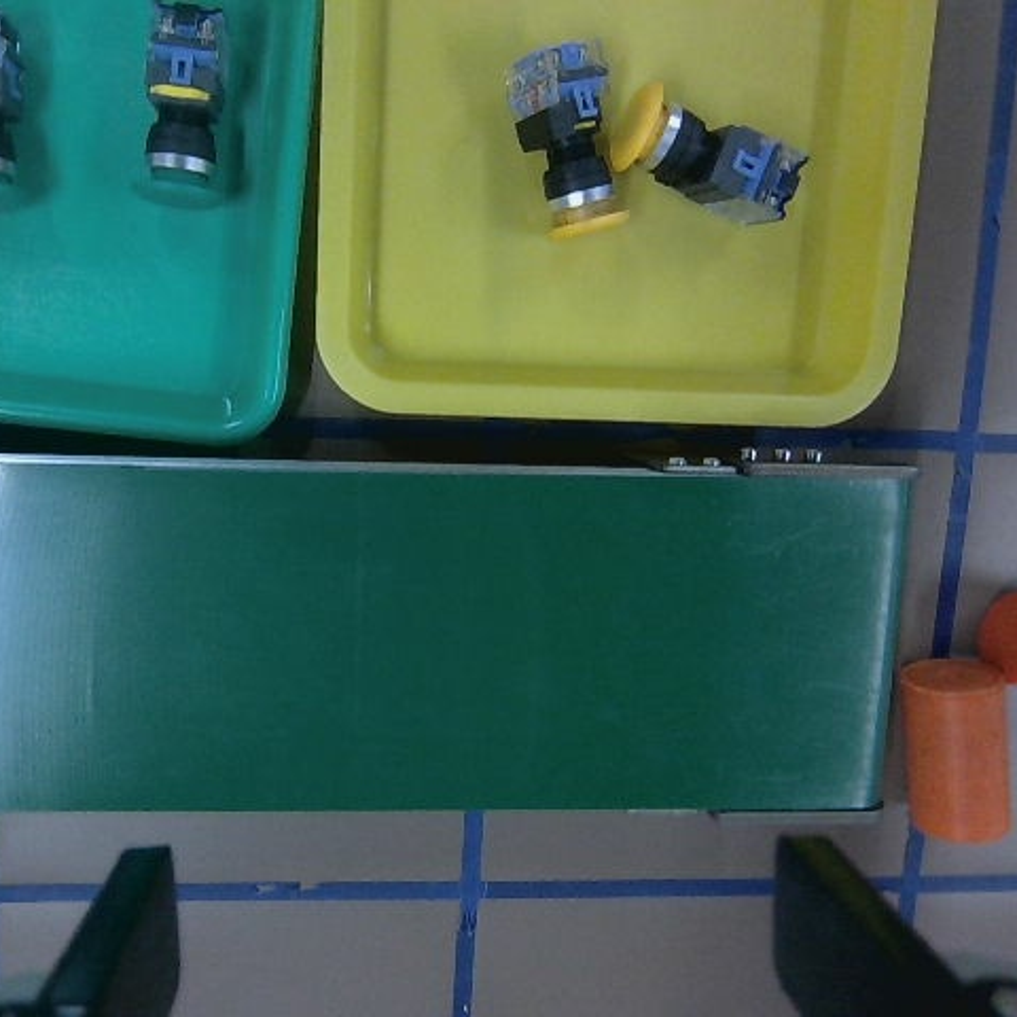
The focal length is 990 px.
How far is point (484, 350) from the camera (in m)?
0.46
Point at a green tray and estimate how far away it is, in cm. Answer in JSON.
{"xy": [87, 297], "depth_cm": 44.9}
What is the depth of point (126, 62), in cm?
43.7
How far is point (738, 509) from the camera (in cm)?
41.2
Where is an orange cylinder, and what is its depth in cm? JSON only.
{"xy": [954, 710], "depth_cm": 46.8}
